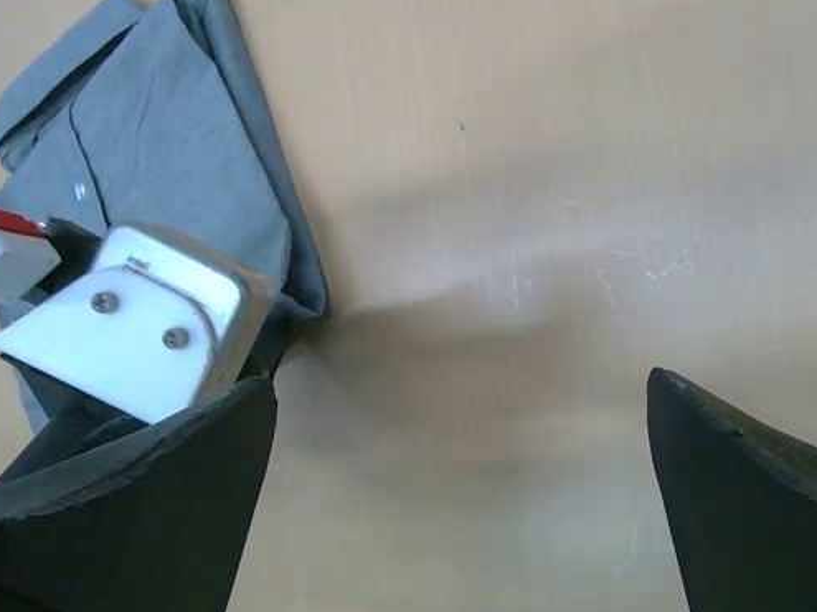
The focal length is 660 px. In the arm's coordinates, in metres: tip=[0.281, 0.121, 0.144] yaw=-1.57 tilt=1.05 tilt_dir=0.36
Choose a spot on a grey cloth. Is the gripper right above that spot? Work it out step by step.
Grey cloth: pixel (139, 121)
Spot straight below the gripper: (632, 374)
Offset right in the picture ≈ -0.271 m
Offset up in the picture ≈ 0.143 m
Picture right, in the arm's axes = (cos(yaw), sin(yaw)) = (cos(-1.57), sin(-1.57)) = (0.001, -1.000)
Picture up, in the arm's axes = (-sin(yaw), cos(yaw)) = (1.000, 0.001)
Move = offset right × picture right + offset up × picture up = -0.271 × (0.001, -1.000) + 0.143 × (1.000, 0.001) = (0.143, 0.271) m
New position = tip + move = (0.281, 0.121) + (0.143, 0.271) = (0.424, 0.392) m
Distance to move = √(0.143² + 0.271²) = 0.306 m
Lined up (within 0.02 m)? 0.306 ≥ 0.02, so no
